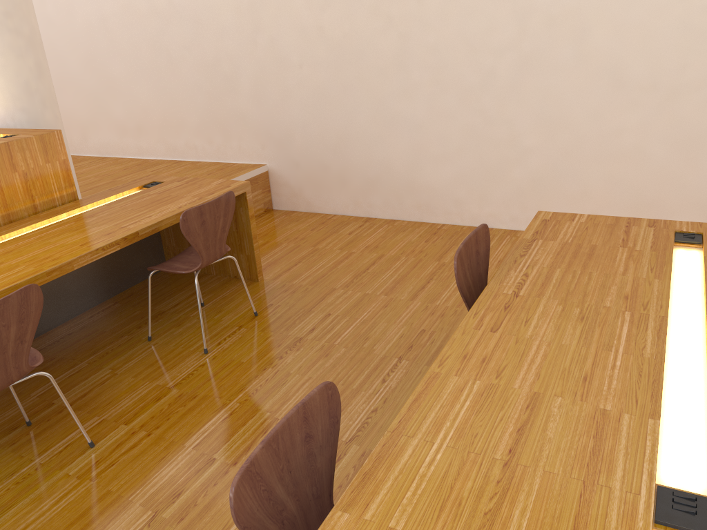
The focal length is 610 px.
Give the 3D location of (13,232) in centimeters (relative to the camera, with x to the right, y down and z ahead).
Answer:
(-160, -15, 289)

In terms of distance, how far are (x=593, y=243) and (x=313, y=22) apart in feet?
9.37

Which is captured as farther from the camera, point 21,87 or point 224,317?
point 21,87

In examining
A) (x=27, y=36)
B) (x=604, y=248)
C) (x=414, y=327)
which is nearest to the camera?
(x=604, y=248)

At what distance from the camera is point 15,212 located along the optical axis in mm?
3061

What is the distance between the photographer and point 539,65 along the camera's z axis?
371 centimetres

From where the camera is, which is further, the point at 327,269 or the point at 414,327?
the point at 327,269

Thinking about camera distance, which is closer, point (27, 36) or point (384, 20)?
point (27, 36)

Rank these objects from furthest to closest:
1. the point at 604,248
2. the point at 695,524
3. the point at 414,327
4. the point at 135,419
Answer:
the point at 414,327 > the point at 135,419 > the point at 604,248 > the point at 695,524

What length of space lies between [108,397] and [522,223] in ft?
9.15

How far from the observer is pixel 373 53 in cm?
415

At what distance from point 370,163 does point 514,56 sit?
1249 millimetres

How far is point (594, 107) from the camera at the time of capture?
3659mm

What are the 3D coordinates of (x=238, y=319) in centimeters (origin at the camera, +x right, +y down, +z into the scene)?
(-60, 28, 321)

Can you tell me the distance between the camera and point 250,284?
3.62 m

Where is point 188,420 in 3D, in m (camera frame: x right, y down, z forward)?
(-0.65, 0.61, 2.42)

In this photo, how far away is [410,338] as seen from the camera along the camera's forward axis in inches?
114

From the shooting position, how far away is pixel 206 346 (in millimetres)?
2969

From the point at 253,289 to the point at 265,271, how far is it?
0.86 feet

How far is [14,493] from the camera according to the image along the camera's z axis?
2.10 meters

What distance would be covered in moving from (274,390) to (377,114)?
241cm

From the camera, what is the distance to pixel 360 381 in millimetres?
2582

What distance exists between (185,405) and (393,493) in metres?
1.58
